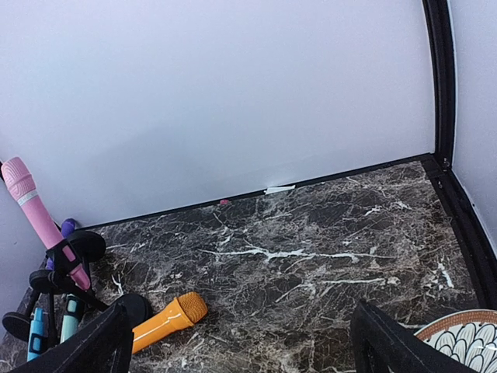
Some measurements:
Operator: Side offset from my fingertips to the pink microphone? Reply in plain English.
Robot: Relative to the jaws, the side-to-side position of the pink microphone is 324mm to the left.
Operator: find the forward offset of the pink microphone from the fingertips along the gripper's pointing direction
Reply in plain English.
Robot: Looking down the gripper's axis, the fingertips are behind the pink microphone by 206mm.
